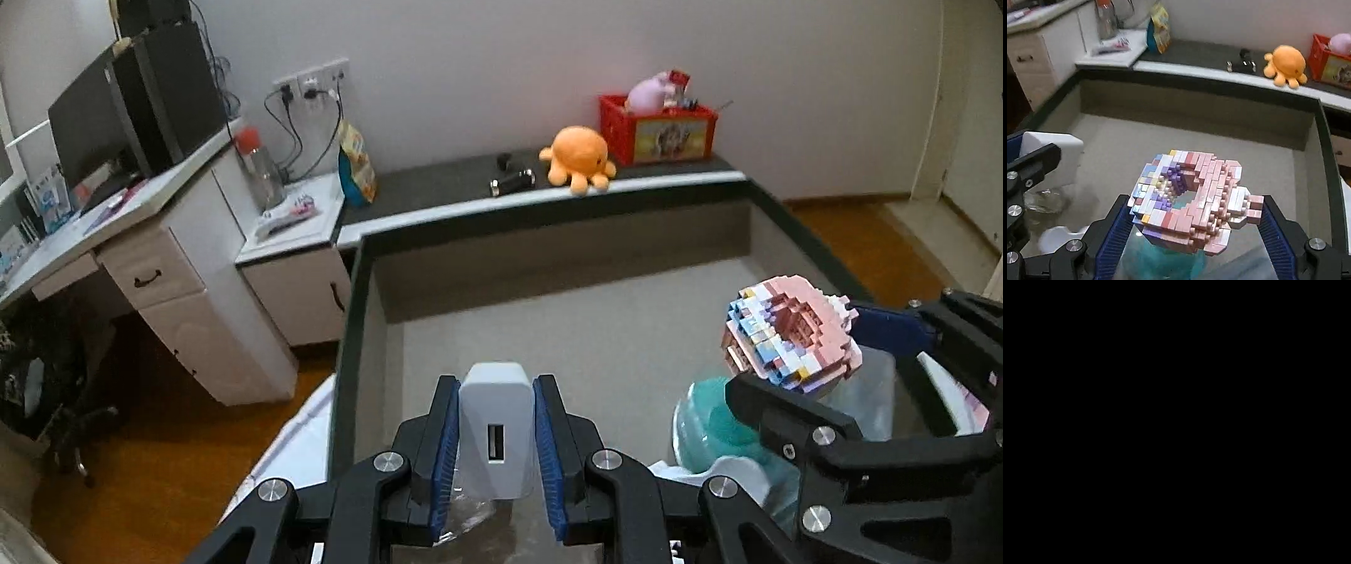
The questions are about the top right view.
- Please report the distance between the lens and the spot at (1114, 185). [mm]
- roughly 202 millimetres
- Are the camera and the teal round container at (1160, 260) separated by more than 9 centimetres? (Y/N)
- Y
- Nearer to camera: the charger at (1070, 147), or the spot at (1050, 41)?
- the charger at (1070, 147)
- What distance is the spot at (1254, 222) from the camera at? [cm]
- roughly 9.7 centimetres
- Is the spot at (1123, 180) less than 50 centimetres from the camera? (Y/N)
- Y
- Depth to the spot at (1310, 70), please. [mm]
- roughly 932 millimetres
